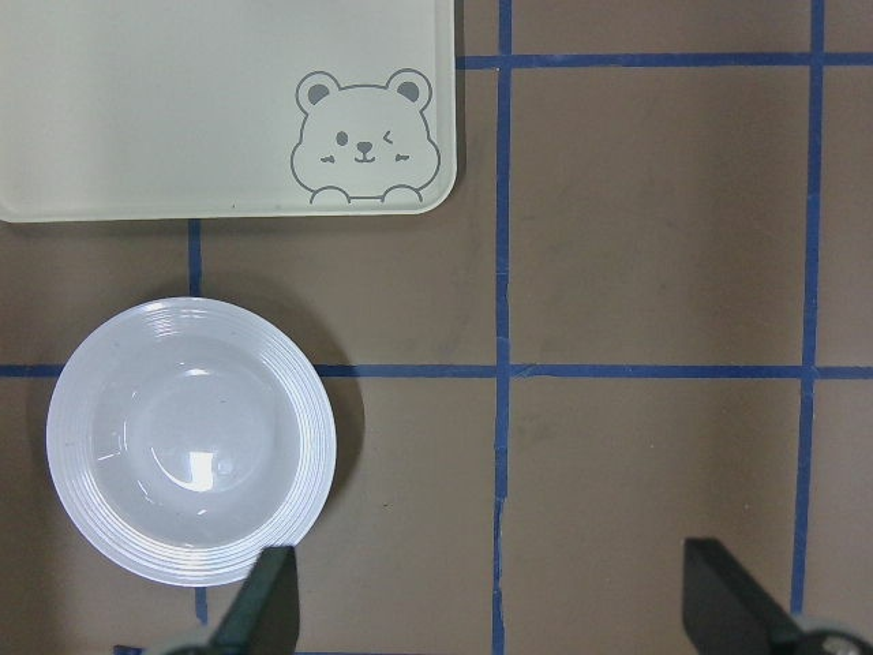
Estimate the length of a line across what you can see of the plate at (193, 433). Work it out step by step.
Actual size ~ 22.0 cm
Edge pixels: (70, 514), (310, 365)
Apparent size = sqrt((310 - 70)**2 + (514 - 365)**2) = 282 px
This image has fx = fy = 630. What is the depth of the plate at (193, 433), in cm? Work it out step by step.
Distance from the camera = focal length * actual size / apparent size = 630 * 22.0 / 282 = 49.1 cm
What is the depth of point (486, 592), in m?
0.51
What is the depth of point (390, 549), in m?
0.51
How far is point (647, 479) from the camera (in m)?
0.50
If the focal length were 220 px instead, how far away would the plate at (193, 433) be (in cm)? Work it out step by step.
Distance from the camera = focal length * actual size / apparent size = 220 * 22.0 / 282 = 17.2 cm
